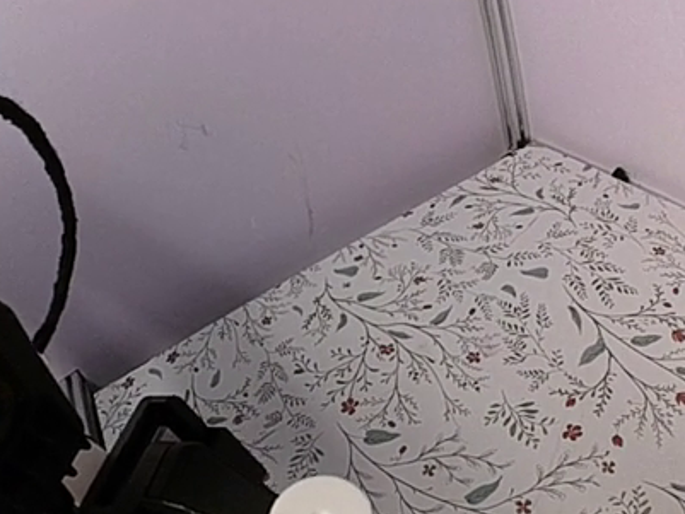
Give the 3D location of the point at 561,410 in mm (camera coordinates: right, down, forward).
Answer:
(187, 128, 461)

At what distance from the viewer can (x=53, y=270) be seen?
643mm

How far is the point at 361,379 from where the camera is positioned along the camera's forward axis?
559mm

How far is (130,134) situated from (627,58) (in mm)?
589

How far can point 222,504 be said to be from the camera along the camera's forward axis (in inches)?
5.09

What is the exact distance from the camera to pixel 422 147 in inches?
32.49

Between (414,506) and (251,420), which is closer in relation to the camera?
(414,506)

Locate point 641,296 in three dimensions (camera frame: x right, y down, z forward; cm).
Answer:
(30.2, 3.4, 53.5)

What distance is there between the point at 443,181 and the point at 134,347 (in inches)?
19.90

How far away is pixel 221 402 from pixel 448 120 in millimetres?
509

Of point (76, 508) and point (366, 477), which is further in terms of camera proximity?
point (366, 477)

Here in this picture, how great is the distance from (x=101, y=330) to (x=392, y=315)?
0.373 metres

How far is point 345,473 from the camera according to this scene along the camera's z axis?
47.6 cm

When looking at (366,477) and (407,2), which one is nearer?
(366,477)

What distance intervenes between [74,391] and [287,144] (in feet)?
1.363

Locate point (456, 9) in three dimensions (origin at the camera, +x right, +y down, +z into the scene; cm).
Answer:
(15.9, -34.7, 75.5)

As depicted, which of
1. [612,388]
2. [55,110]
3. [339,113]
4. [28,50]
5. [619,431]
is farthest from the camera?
[339,113]

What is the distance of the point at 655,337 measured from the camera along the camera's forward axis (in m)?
0.488

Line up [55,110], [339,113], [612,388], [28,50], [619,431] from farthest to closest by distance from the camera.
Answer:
[339,113] → [55,110] → [28,50] → [612,388] → [619,431]

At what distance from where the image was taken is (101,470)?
0.151 metres

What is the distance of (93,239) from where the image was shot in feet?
2.142

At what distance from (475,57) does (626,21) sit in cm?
25.4

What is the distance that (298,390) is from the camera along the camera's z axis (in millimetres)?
571
